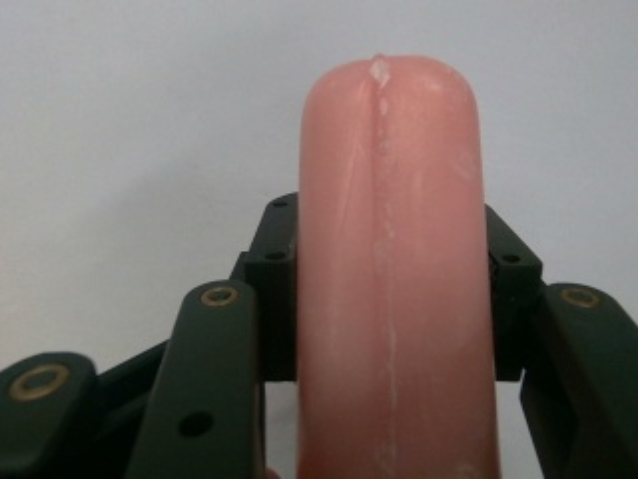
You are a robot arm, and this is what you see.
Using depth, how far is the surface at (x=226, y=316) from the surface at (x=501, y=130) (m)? 0.140 metres
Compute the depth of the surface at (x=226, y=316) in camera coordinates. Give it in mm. 70 millimetres
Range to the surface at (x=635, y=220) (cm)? 15.6 centimetres
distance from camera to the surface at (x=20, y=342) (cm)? 14.4 centimetres
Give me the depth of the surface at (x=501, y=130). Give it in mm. 165 millimetres
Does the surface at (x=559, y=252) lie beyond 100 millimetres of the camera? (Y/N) Y
